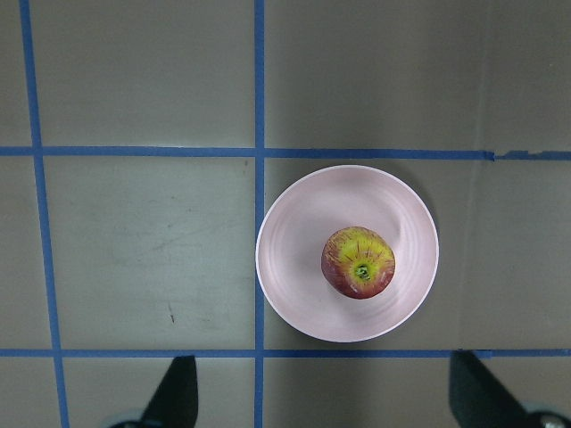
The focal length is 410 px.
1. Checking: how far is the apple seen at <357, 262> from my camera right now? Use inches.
15.7 inches
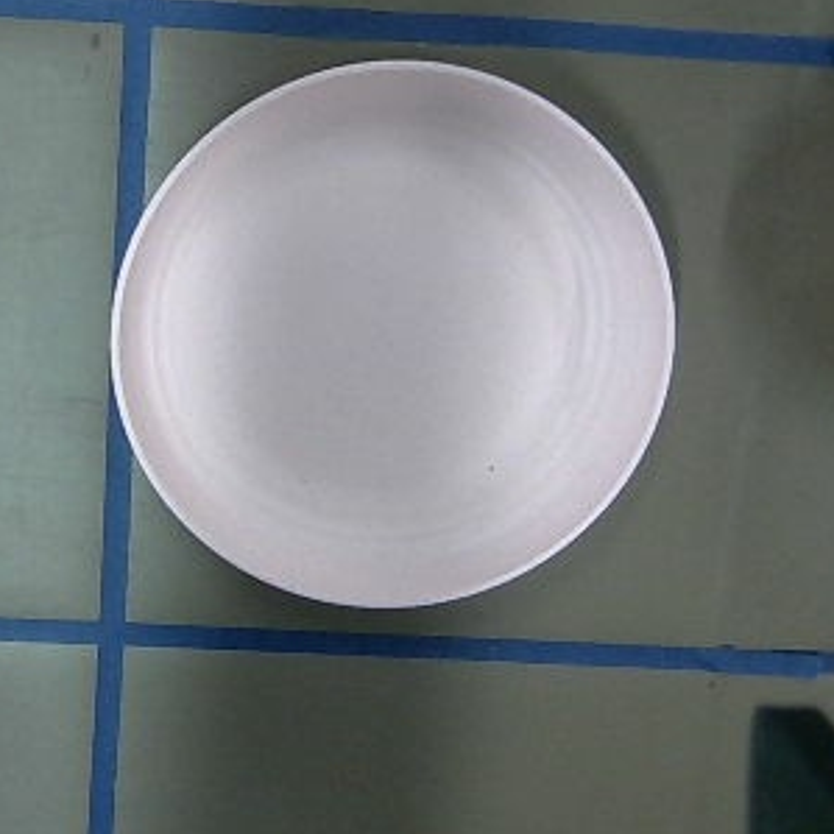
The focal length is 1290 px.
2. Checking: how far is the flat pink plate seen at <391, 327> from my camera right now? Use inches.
18.7 inches
